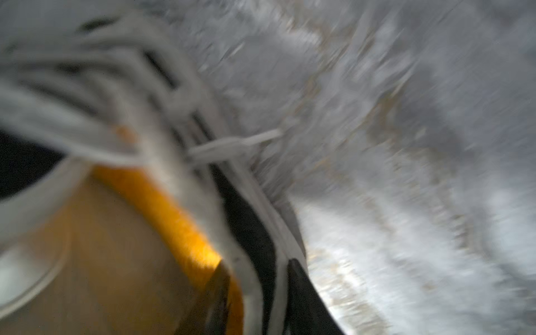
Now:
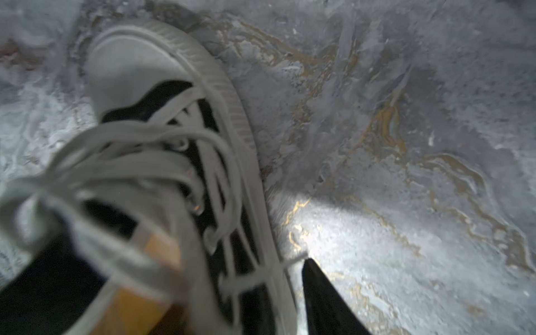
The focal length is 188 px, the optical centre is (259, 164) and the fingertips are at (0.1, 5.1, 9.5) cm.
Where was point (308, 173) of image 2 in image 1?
[308, 148]
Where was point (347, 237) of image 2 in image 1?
[333, 217]
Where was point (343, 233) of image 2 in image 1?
[330, 212]
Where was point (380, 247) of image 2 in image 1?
[361, 228]
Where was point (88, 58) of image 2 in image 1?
out of view
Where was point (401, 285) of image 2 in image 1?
[373, 264]
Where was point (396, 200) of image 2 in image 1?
[383, 184]
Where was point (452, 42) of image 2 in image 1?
[454, 44]
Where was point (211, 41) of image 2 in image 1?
out of view
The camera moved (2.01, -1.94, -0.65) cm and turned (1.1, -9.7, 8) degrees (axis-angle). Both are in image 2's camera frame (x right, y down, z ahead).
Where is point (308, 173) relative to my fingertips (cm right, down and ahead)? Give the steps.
Same point in image 1: (308, 148)
Lens distortion: small
With the camera's turn undone = (308, 148) rotated by (-1.1, 9.7, -8) degrees = (341, 141)
Shift in x = 341 - 308 = 33 px
Pixels from centre = 341 - 259 = 82 px
Depth = (focal length · move right - pixels from centre · move ahead) / shift = (188 · 2.01 - 82 · (-0.65)) / 33 = (377.88 - (-53.3)) / 33 = 431.18 / 33 = 13.1 cm
Right of the camera = (x - centre x) · depth / focal length = (308 - 259) · 13.1 / 188 = 3.4 cm
Down from the camera = (y - centre y) · depth / focal length = (173 - 164) · 13.1 / 188 = 0.6 cm
From the fingertips = (right, down, depth) - fingertips = (3.4, 0.6, 13.1) - (0.1, 5.1, 9.5) = (3.3, -4.5, 3.6) cm
Between the fingers? no
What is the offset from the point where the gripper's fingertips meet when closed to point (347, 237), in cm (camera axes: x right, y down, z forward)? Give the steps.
Same point in image 1: (333, 217)
Lens distortion: small
With the camera's turn undone = (333, 217) rotated by (-1.1, 9.7, -8) degrees = (381, 212)
Shift in x = 381 - 347 = 34 px
Pixels from centre = 381 - 259 = 122 px
Depth = (focal length · move right - pixels from centre · move ahead) / shift = (188 · 2.01 - 122 · (-0.65)) / 34 = (377.88 - (-79.3)) / 34 = 457.18 / 34 = 13.4 cm
Right of the camera ≈ 6.3 cm
Down from the camera ≈ 4.9 cm
From the fingertips = (right, down, depth) - fingertips = (6.3, 4.9, 13.4) - (0.1, 5.1, 9.5) = (6.2, -0.2, 3.9) cm
Between the fingers? no
